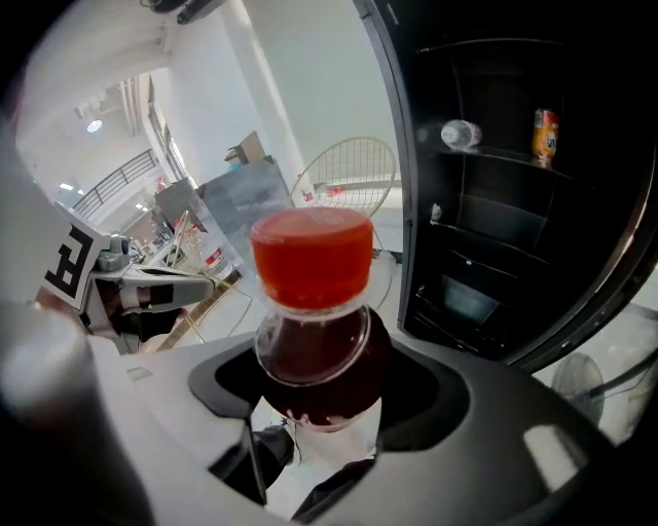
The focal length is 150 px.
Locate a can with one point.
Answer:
(545, 135)

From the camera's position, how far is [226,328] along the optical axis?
2.984 feet

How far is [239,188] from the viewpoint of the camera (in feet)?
2.447

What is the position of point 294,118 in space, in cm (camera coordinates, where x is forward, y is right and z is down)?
(80.2, -19.4, -92.4)

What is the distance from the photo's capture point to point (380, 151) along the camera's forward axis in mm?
692

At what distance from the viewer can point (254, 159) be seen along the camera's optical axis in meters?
0.937

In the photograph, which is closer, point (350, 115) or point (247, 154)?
point (350, 115)

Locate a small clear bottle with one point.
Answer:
(460, 135)

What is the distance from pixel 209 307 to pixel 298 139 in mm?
1534

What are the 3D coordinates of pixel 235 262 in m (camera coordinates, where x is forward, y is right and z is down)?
(1.224, -0.756, 0.033)

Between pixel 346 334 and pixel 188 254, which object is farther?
pixel 188 254

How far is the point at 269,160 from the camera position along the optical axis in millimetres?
855

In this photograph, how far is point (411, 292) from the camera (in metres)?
0.427

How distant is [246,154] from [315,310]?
1294mm

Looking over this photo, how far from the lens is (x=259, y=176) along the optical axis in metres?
0.820

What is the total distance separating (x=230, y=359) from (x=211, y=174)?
2.115m

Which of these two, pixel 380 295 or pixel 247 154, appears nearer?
pixel 380 295

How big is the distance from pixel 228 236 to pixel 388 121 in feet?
3.298

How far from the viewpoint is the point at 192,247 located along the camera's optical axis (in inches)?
39.77

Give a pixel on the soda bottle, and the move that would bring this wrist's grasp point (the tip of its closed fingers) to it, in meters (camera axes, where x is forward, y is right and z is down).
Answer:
[314,309], offset (-0.041, 0.003, -0.030)
